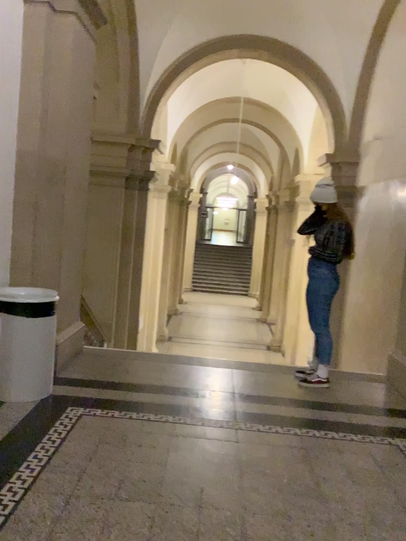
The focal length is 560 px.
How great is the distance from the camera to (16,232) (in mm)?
4176

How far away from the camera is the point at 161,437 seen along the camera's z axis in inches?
130

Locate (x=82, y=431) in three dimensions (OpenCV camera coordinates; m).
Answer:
(-0.71, 0.95, 3.29)

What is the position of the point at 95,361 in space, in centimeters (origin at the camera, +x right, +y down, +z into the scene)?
(-92, 77, 475)

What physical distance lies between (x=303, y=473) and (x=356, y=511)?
392 millimetres

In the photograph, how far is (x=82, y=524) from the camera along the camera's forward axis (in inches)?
92.6

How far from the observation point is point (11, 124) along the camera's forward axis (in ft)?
13.2

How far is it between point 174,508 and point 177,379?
198 cm

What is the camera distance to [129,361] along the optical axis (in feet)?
16.0

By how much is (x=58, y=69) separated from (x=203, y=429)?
2883 millimetres

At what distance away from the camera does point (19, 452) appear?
296 cm

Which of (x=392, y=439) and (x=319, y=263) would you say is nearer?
(x=392, y=439)

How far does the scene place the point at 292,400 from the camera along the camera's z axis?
4212mm

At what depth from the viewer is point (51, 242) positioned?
4.36m

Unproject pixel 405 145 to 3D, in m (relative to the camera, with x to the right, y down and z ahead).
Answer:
(1.77, -1.09, 4.86)

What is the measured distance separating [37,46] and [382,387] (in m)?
3.85

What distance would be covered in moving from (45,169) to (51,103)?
504 millimetres

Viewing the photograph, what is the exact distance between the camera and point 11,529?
2.27 metres

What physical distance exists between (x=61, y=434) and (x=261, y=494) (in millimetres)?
1221
